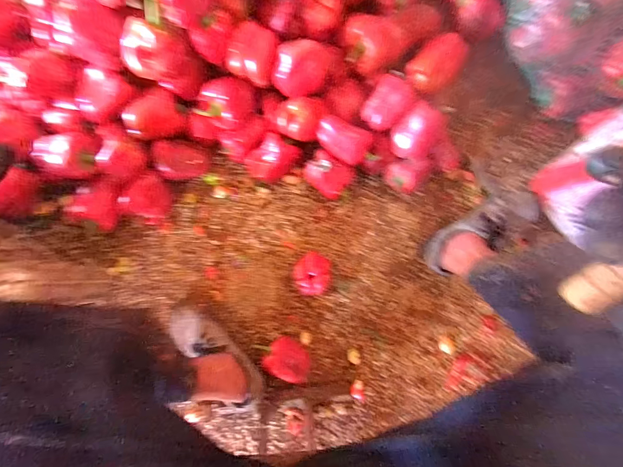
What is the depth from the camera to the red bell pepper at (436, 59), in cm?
69.0
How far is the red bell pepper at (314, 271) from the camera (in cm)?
68.8
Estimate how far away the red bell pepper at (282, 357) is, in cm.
66.7
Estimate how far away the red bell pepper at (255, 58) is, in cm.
64.4
